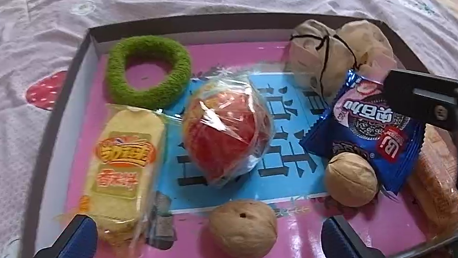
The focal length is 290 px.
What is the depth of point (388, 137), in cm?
14.8
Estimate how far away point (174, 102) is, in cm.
21.5
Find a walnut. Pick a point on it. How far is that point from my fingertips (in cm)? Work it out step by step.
Where the fingertips would meet: pixel (211, 212), depth ≈ 13.1 cm
Walnut: pixel (243, 229), depth ≈ 12.9 cm
Forward = object depth - fingertip depth = 12.9 - 13.1 = -0.2 cm
Right of the fingertips ≈ 1.5 cm
Down from the fingertips ≈ 0.8 cm
Distance = √(forward² + right² + down²) = √((-0.2)² + 1.5² + 0.8²) = 1.7 cm
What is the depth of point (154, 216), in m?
0.162
